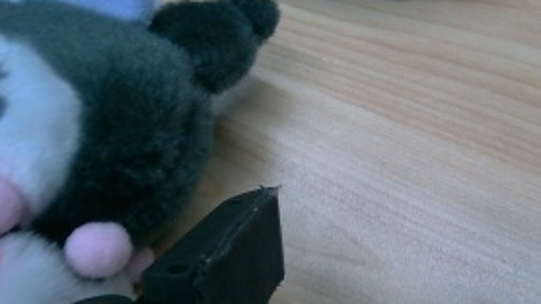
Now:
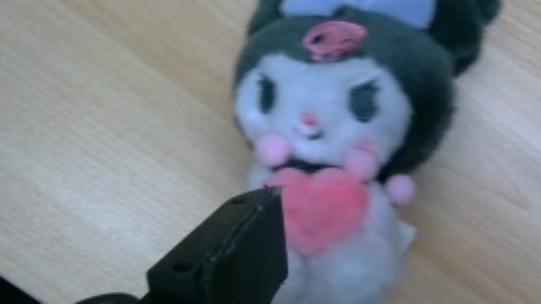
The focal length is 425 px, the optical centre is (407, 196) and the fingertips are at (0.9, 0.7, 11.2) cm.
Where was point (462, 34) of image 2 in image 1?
[208, 32]
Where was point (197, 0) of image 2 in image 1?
out of view
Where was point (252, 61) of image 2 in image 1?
out of view
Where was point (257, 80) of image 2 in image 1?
out of view
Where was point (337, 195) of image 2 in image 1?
out of view
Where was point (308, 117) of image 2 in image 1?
out of view
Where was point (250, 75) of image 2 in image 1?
out of view
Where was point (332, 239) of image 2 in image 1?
out of view
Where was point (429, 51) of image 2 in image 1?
[124, 31]
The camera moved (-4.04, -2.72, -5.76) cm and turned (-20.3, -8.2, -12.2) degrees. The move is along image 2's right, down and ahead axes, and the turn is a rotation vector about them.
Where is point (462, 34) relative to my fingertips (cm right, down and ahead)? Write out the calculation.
In image 1: (208, 32)
Lens distortion: small
Without the rotation = (208, 32) rotated by (20.3, 8.2, 12.2) degrees = (302, -205)
Parallax in y = -205 - 34 = -239 px
Pixels from centre = -205 - 196 = -401 px
Depth = (focal length · move down - pixels from centre · move ahead) / parallax = (425 · (-2.72) - (-401) · (-5.76)) / (-239) = (-1156 - 2309.76) / (-239) = -3465.76 / (-239) = 14.5 cm
Right of the camera = (x - centre x) · depth / focal length = (462 - 407) · 14.5 / 425 = 1.9 cm
Down from the camera = (y - centre y) · depth / focal length = (34 - 196) · 14.5 / 425 = -5.5 cm
From the fingertips = (right, down, depth) - fingertips = (1.9, -5.5, 14.5) - (0.9, 0.7, 11.2) = (1.0, -6.2, 3.3) cm
Between the fingers? no
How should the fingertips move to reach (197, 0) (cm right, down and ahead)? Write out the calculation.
In image 1: out of view, so can't triangulate
Estimated depth ≈ 17.0 cm
Right of the camera = (x - centre x) · depth / focal length = (197 - 407) · 17.0 / 425 = -8.4 cm
Down from the camera = (y - centre y) · depth / focal length = (0 - 196) · 17.0 / 425 = -7.8 cm
From the fingertips = (right, down, depth) - fingertips = (-8.4, -7.8, 17.0) - (0.9, 0.7, 11.2) = (-9.3, -8.5, 5.8) cm
Between the fingers? no
